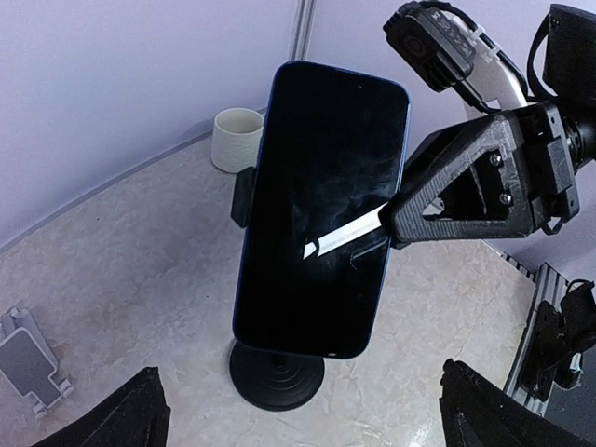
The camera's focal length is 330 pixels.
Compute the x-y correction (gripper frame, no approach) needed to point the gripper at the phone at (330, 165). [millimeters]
right 14 millimeters, up 45 millimeters
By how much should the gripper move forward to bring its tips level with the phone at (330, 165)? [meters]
approximately 0.086 meters
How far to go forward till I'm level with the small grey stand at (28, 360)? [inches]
approximately 4.3 inches
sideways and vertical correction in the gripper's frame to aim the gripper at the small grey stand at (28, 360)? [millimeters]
left 313 millimeters, down 172 millimeters
